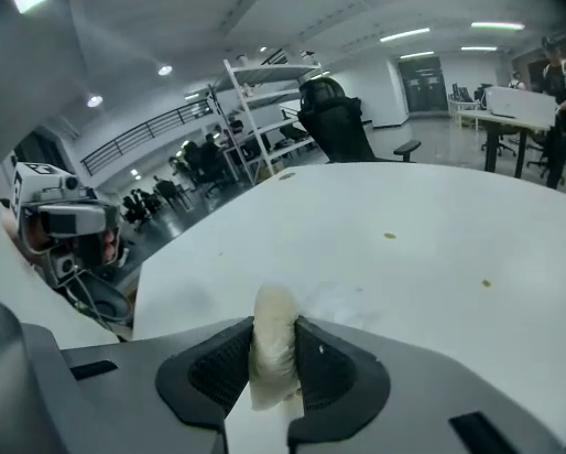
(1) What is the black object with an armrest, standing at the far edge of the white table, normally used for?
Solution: It is a chair, used for sitting on.
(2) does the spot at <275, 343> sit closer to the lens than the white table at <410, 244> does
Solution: Yes
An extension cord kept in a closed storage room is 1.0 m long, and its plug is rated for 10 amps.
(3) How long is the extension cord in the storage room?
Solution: 1.0 m
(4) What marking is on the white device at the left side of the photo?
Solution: It has a black-and-white square marker pattern on it.
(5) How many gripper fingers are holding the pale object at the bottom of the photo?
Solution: Two
